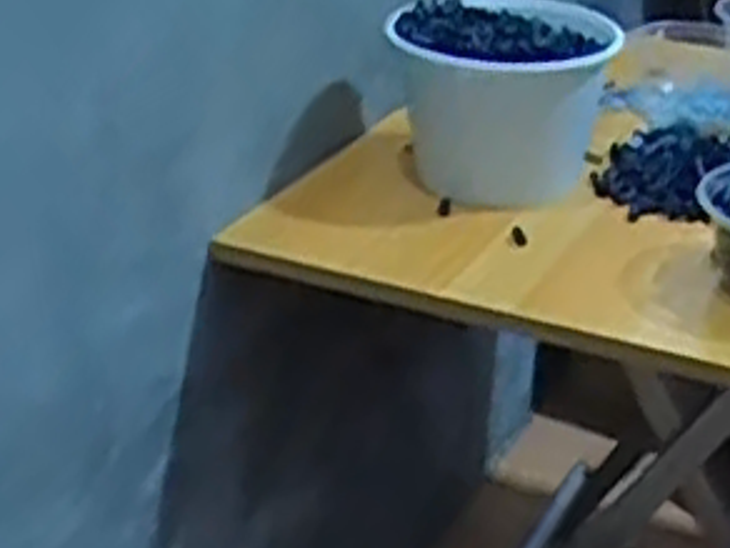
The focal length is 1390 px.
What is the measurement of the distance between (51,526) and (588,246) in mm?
385

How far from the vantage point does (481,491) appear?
1.550m

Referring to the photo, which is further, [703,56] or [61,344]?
[703,56]

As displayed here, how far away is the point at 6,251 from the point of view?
0.849 m

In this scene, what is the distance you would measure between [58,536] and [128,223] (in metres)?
0.209

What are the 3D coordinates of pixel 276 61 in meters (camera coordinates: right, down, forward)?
(-0.065, -0.155, 1.029)

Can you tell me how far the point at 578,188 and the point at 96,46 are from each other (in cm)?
34.3

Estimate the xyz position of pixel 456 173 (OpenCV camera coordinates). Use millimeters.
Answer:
(62, -68, 943)

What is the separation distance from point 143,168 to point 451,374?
57.1 centimetres

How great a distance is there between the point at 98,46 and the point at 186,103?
3.15 inches

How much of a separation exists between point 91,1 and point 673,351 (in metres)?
0.429

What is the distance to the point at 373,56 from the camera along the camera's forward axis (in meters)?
1.073

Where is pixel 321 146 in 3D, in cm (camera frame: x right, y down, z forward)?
(-3.3, -9.8, 107.4)

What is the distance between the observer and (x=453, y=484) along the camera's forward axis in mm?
1548

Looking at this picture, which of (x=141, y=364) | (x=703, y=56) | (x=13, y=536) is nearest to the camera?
(x=13, y=536)

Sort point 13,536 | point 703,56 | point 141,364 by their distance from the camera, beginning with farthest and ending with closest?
point 703,56 → point 141,364 → point 13,536

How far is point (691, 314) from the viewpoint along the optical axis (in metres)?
0.825

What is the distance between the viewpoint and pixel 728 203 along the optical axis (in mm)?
864

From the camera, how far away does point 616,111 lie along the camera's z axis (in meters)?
1.099

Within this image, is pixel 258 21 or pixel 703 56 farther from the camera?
pixel 703 56

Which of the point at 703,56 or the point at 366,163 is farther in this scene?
the point at 703,56

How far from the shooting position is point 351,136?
3.568 ft

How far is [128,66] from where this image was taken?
3.068 ft
